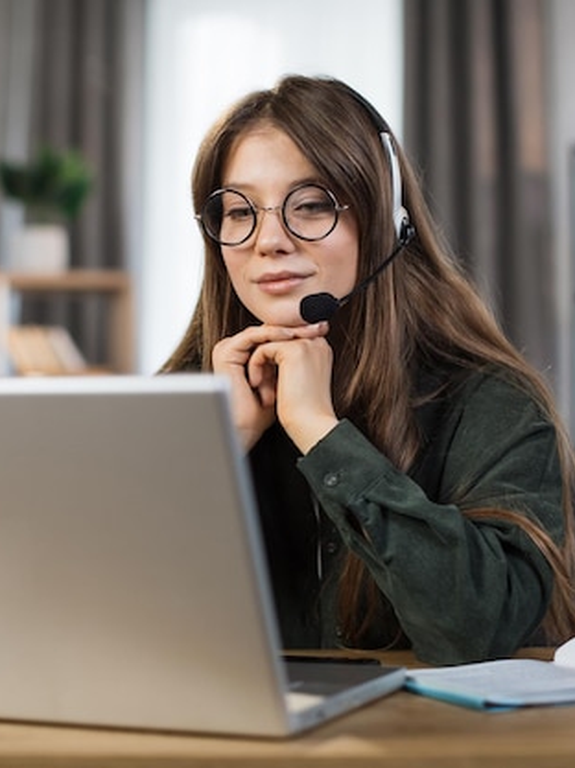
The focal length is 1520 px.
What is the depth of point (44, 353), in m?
4.801
